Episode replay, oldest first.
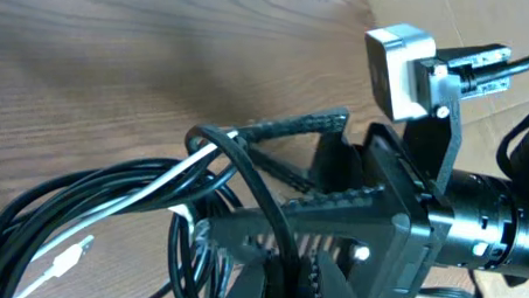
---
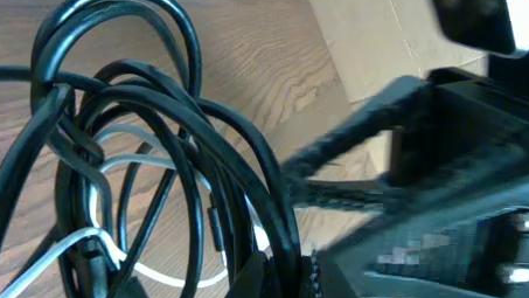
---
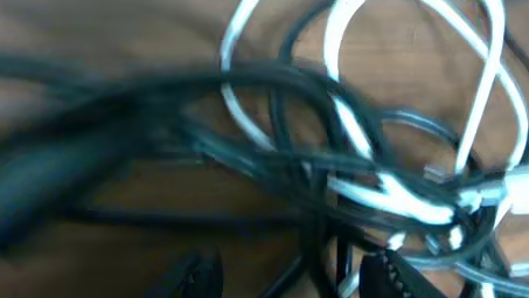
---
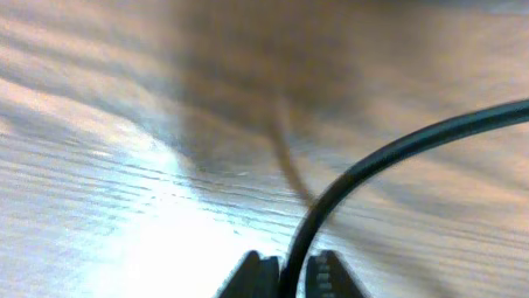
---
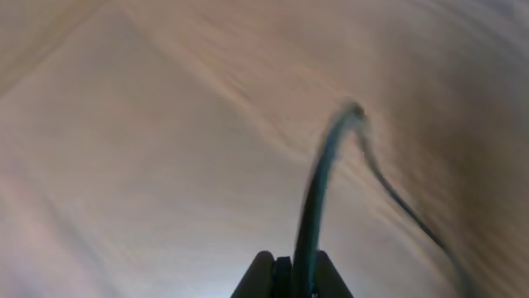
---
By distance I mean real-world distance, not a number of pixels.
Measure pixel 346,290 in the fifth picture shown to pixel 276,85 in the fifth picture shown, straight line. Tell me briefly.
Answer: Around 30.7 cm.
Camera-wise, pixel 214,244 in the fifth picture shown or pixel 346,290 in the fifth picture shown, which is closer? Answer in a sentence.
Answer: Pixel 346,290 in the fifth picture shown is nearer.
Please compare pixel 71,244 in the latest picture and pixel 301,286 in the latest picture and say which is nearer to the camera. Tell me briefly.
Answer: pixel 301,286 in the latest picture
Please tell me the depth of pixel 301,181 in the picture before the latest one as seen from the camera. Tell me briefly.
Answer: 13.5 cm, roughly.
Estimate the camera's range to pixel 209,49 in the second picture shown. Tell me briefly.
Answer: 49.6 cm from the camera.
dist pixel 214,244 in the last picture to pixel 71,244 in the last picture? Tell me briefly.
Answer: roughly 13.4 cm
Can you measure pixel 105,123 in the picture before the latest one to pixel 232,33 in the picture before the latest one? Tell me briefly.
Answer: Around 5.2 cm.
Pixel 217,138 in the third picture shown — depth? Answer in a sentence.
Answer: Pixel 217,138 in the third picture shown sits about 11.2 cm away.
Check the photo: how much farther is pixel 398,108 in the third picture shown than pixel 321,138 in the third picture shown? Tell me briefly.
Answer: By about 2.2 cm.
